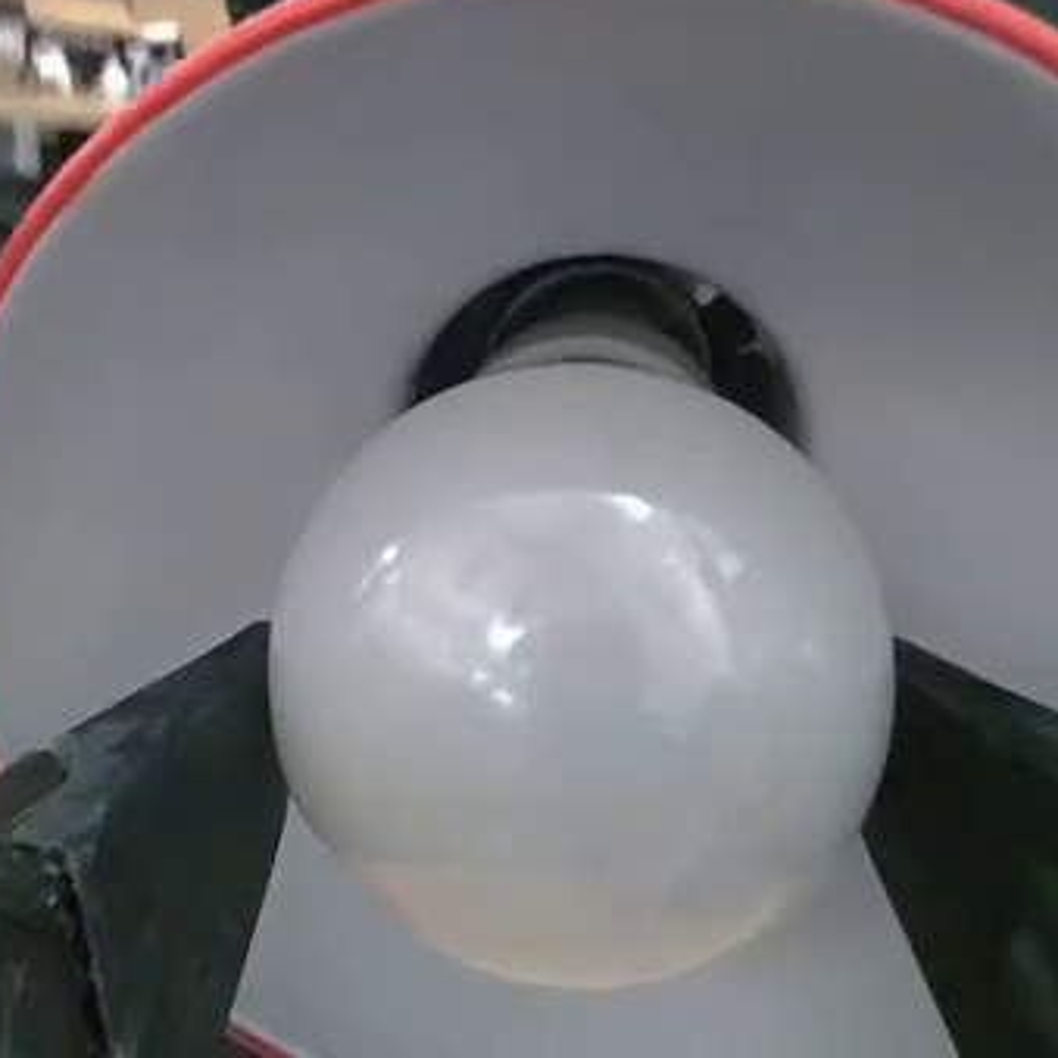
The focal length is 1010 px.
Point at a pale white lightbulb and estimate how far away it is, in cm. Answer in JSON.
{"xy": [575, 669], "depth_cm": 7.8}
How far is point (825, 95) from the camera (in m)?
0.092
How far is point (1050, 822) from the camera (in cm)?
7.1
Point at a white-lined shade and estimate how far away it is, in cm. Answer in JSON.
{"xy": [1056, 372], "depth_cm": 10.3}
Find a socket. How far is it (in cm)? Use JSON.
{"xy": [603, 307], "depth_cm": 11.5}
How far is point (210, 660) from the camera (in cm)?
9.2
